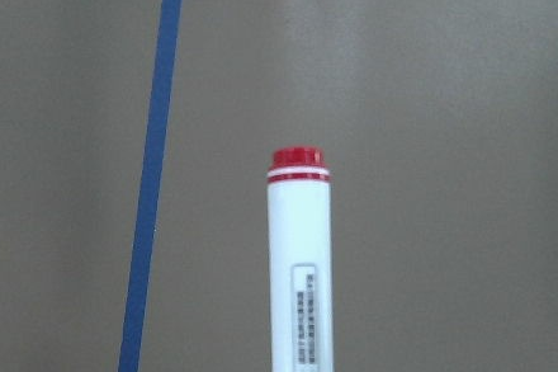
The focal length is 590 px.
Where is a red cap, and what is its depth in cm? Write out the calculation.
Pixel: (293, 163)
Opposite edges: (272, 164), (323, 163)
Size in the image = √((323 − 272)² + (164 − 163)²) = 51 px
Physical size ≈ 1.2 cm
Distance from the camera = focal length × physical size ÷ size in the image = 590 × 1.2 ÷ 51 = 13.9 cm
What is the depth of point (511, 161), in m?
0.33
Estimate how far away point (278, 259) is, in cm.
13.7
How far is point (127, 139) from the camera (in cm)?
30.8
